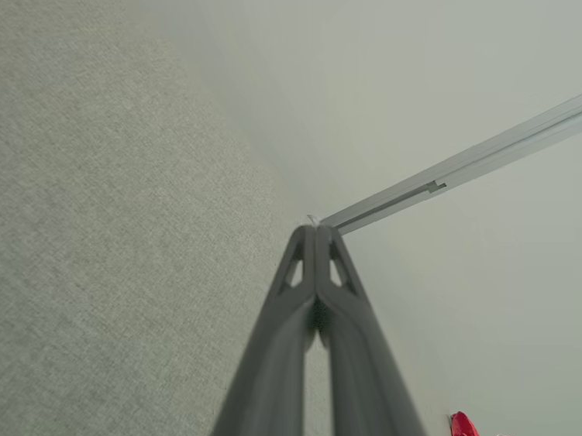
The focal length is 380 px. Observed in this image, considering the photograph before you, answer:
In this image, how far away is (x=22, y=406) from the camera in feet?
0.524

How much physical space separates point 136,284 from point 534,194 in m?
0.727

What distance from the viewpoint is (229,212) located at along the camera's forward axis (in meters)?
0.328

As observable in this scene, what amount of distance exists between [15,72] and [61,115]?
31 millimetres

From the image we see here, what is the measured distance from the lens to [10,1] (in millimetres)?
239

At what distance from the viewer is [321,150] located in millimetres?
726

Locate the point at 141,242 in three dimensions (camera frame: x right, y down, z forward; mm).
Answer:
(-89, 14, 239)

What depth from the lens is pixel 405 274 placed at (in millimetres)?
845

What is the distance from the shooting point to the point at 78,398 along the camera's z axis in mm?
176

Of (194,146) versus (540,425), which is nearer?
(194,146)

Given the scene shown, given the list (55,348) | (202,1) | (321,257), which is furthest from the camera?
(202,1)

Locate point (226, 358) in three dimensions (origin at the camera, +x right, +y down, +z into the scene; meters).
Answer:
(-0.040, 0.091, 0.252)

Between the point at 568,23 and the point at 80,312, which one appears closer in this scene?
the point at 80,312

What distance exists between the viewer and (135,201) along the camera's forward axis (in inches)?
9.80

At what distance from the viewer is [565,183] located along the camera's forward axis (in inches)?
26.05

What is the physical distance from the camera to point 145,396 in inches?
7.88

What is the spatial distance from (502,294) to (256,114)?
26.01 inches

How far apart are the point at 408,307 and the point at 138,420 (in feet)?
2.598

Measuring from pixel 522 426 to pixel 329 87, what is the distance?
108.3 cm

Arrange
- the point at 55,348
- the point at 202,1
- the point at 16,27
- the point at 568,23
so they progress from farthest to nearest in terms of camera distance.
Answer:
the point at 202,1 > the point at 568,23 > the point at 16,27 > the point at 55,348

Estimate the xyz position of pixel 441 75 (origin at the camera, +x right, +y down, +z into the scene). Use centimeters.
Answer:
(25.4, -24.1, 61.1)

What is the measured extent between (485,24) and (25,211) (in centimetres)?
64.2

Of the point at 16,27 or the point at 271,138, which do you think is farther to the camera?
the point at 271,138
